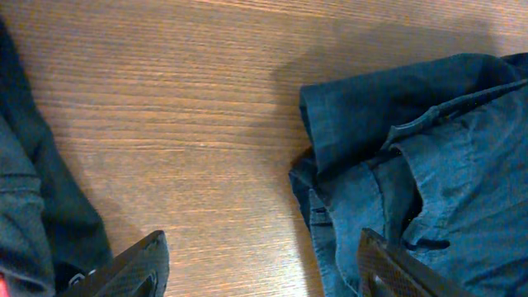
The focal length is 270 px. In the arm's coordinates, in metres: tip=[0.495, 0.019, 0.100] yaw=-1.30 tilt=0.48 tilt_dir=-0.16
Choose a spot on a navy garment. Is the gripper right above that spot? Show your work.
Navy garment: at (54, 240)
Going straight down, the gripper lands at: (232, 190)
Gap right in the image ~ -0.112 m
Gap up in the image ~ -0.026 m
Image right, in the arm's axes = (cos(yaw), sin(yaw)) = (cos(-1.30), sin(-1.30)) = (0.267, -0.964)
Image up, in the arm's axes = (-sin(yaw), cos(yaw)) = (0.964, 0.267)
Move = gap right * image right + gap up * image up = -0.112 * (0.267, -0.964) + (-0.026) * (0.964, 0.267) = (-0.055, 0.101) m
Target = tip + move = (0.495, 0.019) + (-0.055, 0.101) = (0.440, 0.120) m
Length of the move = sqrt((-0.055)**2 + 0.101**2) = 0.115 m
Lined up (within 0.02 m)? 0.115 >= 0.02, so no
